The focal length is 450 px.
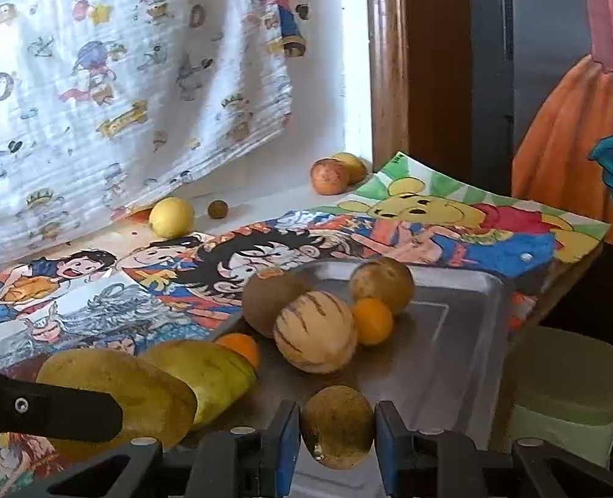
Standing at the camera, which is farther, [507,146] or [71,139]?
[507,146]

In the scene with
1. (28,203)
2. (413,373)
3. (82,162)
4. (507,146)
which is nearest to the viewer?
(413,373)

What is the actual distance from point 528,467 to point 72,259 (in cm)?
57.0

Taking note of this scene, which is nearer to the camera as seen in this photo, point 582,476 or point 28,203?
point 582,476

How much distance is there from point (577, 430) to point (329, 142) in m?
0.64

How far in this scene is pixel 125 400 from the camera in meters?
0.17

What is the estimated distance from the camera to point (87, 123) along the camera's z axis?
50.0cm

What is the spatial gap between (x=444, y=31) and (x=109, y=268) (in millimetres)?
683

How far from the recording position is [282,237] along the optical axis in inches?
21.47

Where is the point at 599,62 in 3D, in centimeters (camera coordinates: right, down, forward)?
(49.6, -34.3, 62.5)

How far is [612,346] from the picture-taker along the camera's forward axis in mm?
681

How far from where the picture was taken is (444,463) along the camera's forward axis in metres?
0.08

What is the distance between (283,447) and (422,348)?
0.21 m

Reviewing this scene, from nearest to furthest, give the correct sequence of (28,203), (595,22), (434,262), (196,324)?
(196,324) < (434,262) < (28,203) < (595,22)

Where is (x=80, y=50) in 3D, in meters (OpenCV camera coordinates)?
(-0.274, -0.247, 0.467)

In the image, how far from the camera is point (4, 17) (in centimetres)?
39.6

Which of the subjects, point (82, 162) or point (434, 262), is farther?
point (82, 162)

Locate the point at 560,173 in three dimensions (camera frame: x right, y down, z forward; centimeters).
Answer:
(46.7, -15.2, 74.7)

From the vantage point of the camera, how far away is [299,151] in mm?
772

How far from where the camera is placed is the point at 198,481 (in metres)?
0.07

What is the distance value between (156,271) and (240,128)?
27.4 centimetres

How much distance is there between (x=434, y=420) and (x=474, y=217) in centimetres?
41.3

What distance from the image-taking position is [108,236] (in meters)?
0.57
